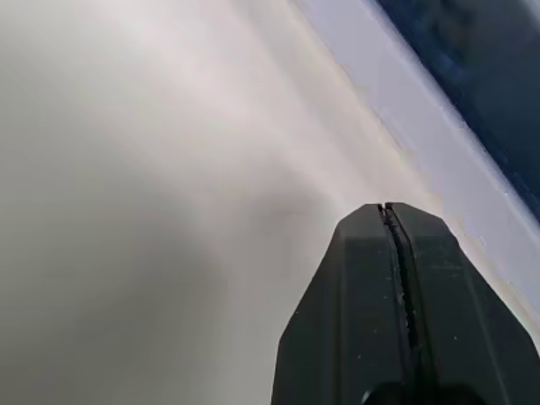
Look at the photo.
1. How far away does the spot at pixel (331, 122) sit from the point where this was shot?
Close to 0.136 m.
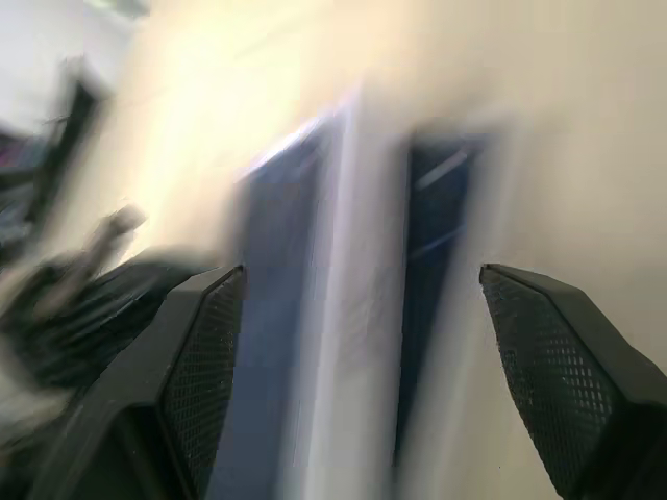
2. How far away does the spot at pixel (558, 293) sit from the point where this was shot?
Close to 0.075 m.
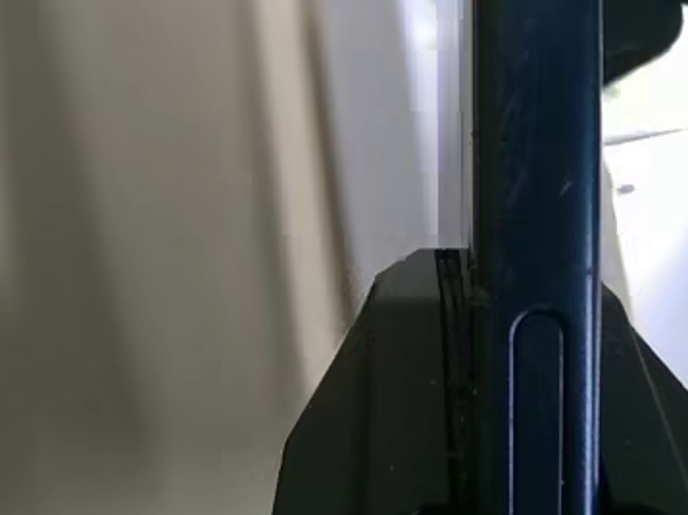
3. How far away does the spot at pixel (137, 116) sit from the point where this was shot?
Close to 0.124 m.
